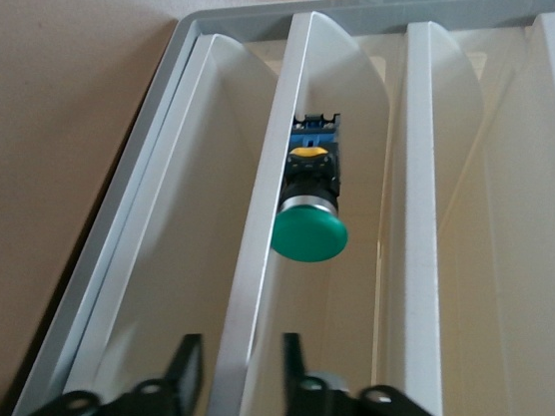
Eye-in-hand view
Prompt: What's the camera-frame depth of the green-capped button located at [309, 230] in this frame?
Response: 175 mm

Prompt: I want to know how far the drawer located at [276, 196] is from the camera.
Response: 173 mm

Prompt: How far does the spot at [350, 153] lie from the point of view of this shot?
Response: 327 mm

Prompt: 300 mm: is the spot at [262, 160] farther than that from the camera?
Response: No

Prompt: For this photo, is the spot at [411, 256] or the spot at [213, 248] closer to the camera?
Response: The spot at [411, 256]

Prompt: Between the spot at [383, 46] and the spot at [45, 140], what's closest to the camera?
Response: The spot at [45, 140]

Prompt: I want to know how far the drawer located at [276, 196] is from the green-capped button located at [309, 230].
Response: 22 mm

